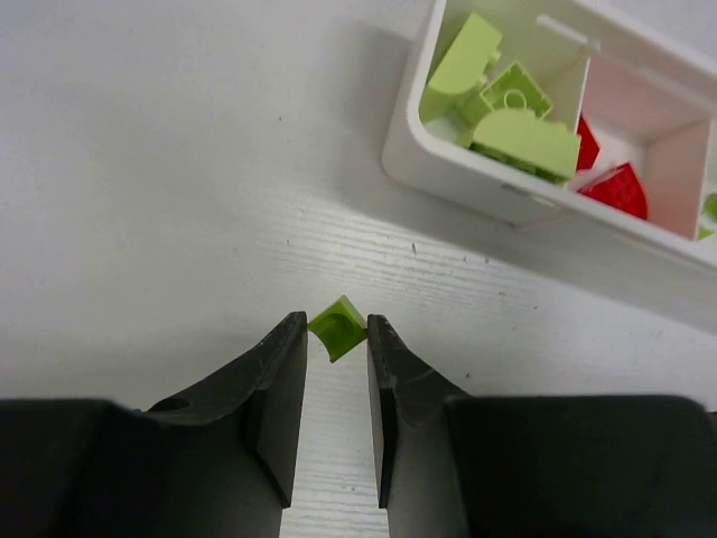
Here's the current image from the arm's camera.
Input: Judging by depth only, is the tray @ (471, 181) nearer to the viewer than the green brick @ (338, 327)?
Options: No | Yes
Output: No
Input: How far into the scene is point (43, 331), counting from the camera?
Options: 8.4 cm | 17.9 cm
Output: 17.9 cm
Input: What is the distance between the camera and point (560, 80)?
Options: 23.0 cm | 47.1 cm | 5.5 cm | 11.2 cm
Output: 23.0 cm
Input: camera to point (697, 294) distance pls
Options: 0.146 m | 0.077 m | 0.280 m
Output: 0.280 m
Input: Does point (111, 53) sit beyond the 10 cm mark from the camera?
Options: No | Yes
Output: Yes
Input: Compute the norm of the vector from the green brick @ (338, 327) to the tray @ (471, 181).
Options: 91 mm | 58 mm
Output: 91 mm
